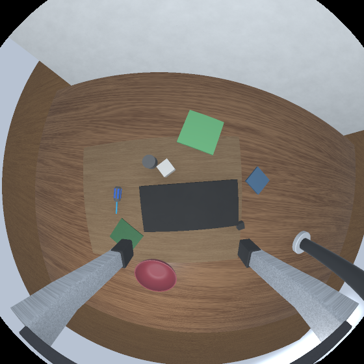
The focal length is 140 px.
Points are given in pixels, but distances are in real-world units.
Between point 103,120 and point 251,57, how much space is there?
54.8 cm

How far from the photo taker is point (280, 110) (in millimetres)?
369

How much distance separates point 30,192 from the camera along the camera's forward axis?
1280mm

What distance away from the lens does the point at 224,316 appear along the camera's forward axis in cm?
38.8

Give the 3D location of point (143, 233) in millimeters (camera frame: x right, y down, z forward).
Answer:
(-116, 154, 391)

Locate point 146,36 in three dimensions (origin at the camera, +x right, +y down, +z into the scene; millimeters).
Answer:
(-114, -469, 269)

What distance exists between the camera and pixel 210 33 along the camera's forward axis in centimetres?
24.2

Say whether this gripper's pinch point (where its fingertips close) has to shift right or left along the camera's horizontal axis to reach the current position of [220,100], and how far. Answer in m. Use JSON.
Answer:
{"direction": "right", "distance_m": 0.117}

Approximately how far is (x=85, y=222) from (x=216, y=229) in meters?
0.439

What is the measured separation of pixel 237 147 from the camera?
1.238 feet

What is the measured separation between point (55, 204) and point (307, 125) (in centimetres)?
105.9

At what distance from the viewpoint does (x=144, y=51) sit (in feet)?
1.113

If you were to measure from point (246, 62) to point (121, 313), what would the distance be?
3.768 ft

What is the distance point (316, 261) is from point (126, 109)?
1.019 metres

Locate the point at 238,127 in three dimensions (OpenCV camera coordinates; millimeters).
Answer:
(170, -162, 377)

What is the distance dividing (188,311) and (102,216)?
0.496 metres

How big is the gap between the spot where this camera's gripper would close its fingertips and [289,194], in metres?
0.438

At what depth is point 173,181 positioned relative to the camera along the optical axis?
1.264 feet

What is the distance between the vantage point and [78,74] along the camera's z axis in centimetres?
41.1

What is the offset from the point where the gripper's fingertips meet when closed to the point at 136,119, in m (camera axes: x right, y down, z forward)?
(-0.144, -0.253, 0.274)

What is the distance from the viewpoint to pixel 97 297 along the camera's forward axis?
40.7 cm
